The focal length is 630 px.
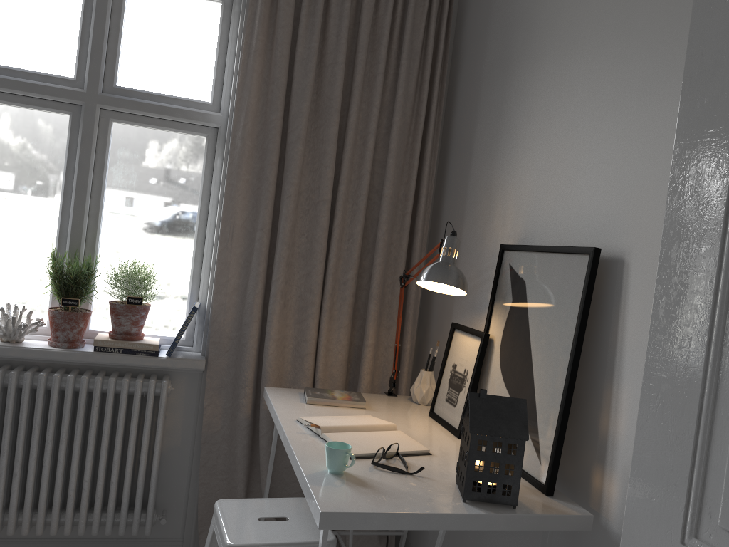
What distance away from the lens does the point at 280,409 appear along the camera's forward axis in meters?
2.04

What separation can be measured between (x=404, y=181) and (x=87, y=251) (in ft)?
4.27

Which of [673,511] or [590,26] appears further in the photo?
[590,26]

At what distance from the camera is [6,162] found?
2.43 meters

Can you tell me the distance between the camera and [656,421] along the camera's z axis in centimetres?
113

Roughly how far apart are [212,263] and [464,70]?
50.9 inches

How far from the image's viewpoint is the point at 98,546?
8.12 ft

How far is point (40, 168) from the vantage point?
2.47 meters

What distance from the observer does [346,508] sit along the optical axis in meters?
1.31

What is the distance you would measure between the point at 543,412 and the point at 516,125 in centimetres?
97

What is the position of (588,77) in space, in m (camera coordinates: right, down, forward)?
(0.61, -0.53, 1.73)

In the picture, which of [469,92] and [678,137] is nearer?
[678,137]

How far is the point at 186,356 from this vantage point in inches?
98.2

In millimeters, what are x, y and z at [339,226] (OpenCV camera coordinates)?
(-101, -178, 2523)

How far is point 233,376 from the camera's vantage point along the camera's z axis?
2.49 meters

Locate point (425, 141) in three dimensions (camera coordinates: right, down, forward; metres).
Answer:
(0.25, -0.54, 2.63)

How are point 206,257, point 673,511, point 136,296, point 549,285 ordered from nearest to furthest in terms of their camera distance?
point 673,511
point 549,285
point 136,296
point 206,257

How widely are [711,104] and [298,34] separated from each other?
1727mm

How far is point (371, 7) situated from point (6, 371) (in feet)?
6.44

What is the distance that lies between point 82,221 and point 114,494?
3.45ft

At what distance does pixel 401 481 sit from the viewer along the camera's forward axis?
1.51 metres

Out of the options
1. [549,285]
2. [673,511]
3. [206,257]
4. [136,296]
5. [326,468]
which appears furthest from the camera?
[206,257]

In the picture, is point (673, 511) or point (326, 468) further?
point (326, 468)
